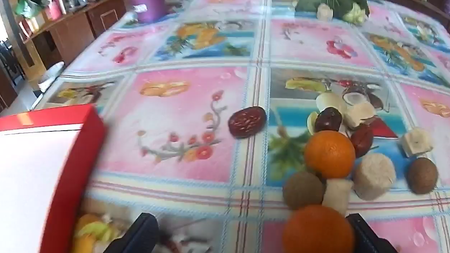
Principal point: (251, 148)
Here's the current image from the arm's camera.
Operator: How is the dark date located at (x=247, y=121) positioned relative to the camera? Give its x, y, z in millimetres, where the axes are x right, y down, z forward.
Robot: -2, -20, 148
